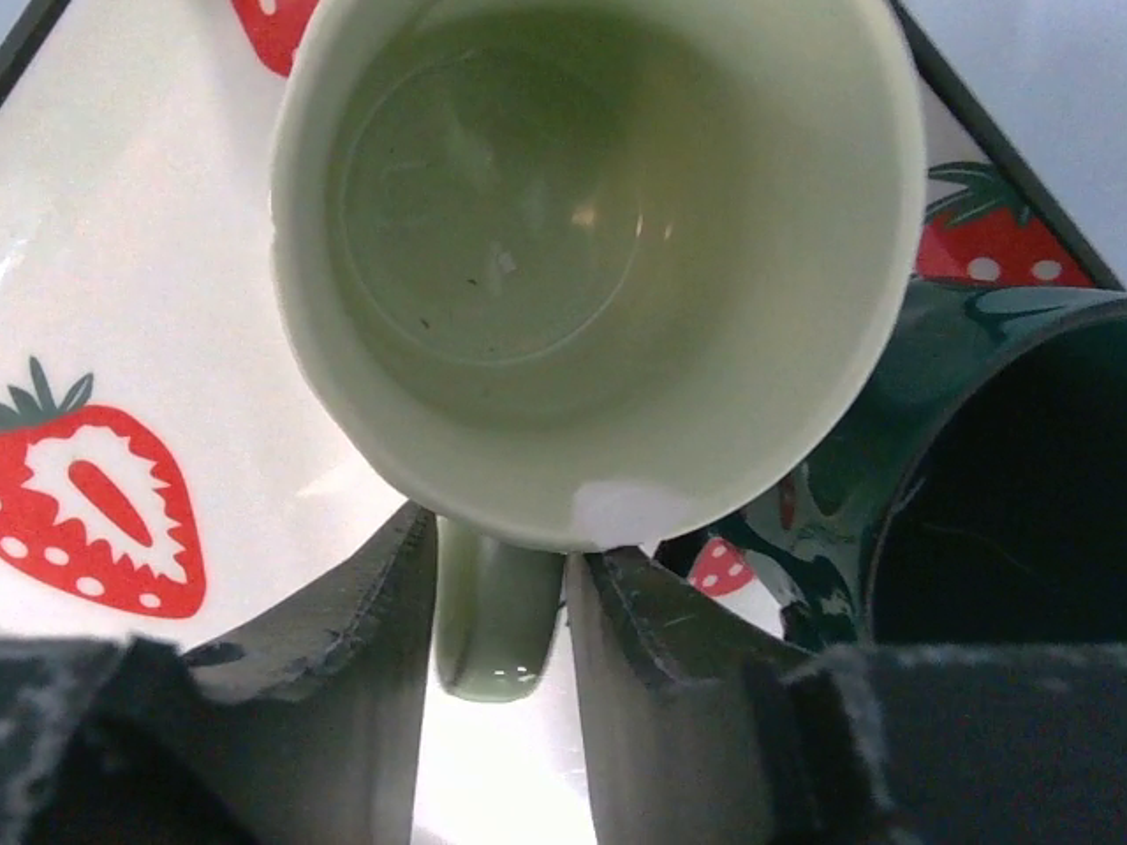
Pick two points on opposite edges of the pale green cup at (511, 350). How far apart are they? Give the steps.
Physical size: about 7.8 cm
Edges: (294, 350), (881, 350)
Size in pixels = 881 - 294 = 587 px
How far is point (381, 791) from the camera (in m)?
0.08
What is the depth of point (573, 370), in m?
0.14
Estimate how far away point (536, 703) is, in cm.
22.0
